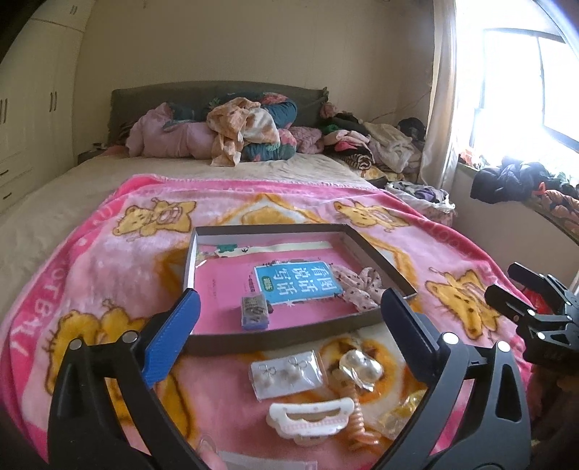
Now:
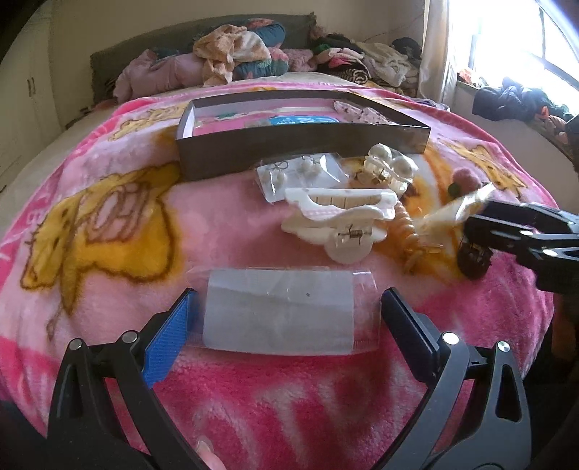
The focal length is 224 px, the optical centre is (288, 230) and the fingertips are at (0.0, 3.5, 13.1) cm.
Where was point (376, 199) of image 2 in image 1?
[336, 411]
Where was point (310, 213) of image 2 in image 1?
[285, 428]
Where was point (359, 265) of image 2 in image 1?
[315, 447]
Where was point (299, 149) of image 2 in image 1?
[288, 340]
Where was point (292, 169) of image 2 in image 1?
[279, 370]
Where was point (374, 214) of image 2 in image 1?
[329, 430]
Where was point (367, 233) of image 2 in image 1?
[323, 435]
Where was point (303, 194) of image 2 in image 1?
[282, 413]
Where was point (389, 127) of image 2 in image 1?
[373, 312]
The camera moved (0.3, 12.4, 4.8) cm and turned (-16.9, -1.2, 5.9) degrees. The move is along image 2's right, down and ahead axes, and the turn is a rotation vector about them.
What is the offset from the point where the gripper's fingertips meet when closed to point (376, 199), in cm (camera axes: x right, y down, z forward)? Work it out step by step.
Match in image 1: (336, 411)
Lens distortion: too large to triangulate
Depth by eye ≈ 13.2 cm
Right of the camera ≈ 5.5 cm
Down from the camera ≈ -2.0 cm
From the fingertips = (right, down, depth) − fingertips = (5.5, -2.0, 13.2) − (0.0, 3.5, 13.1) = (5.5, -5.5, 0.1) cm
Between the fingers? no
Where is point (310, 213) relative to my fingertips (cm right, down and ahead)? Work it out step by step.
Match in image 1: (285, 428)
Lens distortion: too large to triangulate
Depth by eye ≈ 11.9 cm
Right of the camera = (x − centre x) × depth / focal length = (310 − 288) × 11.9 / 224 = 1.2 cm
Down from the camera = (y − centre y) × depth / focal length = (213 − 230) × 11.9 / 224 = -0.9 cm
From the fingertips = (right, down, depth) − fingertips = (1.2, -0.9, 11.9) − (0.0, 3.5, 13.1) = (1.2, -4.4, -1.2) cm
Between the fingers? no
